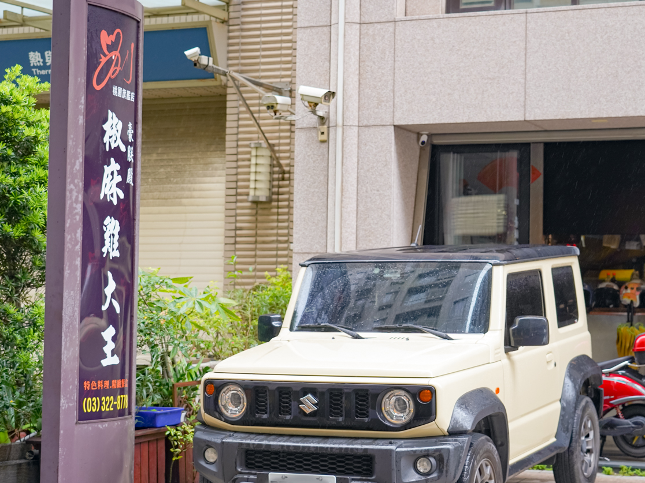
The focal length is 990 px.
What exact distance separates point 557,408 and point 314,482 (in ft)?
8.46

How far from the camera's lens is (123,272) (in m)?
6.86

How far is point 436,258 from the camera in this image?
6.87 metres

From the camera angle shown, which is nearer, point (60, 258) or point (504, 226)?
point (60, 258)

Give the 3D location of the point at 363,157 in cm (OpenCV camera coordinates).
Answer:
(44, -91, 1068)

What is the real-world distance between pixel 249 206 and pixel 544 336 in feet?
21.6

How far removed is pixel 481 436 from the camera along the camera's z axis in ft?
19.8

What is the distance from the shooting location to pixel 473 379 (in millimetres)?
6051

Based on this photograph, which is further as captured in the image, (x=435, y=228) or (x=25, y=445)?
(x=435, y=228)

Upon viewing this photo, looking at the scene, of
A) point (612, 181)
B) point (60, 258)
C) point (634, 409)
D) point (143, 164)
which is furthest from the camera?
point (143, 164)

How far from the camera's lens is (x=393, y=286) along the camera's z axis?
22.4 feet

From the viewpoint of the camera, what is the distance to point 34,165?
24.6ft

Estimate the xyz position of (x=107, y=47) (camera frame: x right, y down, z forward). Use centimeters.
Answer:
(-146, -133, 679)

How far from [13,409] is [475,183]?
5.82m

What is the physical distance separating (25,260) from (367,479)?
3497 millimetres

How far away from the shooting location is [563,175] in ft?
39.6

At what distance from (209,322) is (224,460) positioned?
3541mm

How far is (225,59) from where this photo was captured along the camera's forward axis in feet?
41.6

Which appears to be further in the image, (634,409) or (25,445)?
(634,409)

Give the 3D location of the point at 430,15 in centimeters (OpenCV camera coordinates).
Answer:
(117, -245, 1066)

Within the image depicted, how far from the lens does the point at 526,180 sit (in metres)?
11.1

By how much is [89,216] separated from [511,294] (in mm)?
2911

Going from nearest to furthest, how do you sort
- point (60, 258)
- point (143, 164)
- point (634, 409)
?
1. point (60, 258)
2. point (634, 409)
3. point (143, 164)
